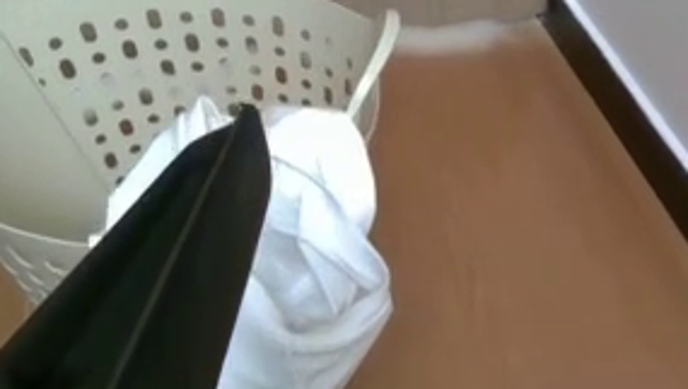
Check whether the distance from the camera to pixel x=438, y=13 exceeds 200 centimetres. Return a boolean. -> False
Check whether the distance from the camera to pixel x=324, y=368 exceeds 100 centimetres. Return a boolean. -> False
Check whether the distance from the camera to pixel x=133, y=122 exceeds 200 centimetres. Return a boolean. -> False
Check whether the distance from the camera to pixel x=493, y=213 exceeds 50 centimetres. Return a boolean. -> True
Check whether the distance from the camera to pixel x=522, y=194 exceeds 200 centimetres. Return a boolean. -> False
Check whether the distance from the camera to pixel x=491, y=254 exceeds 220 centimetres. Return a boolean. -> False
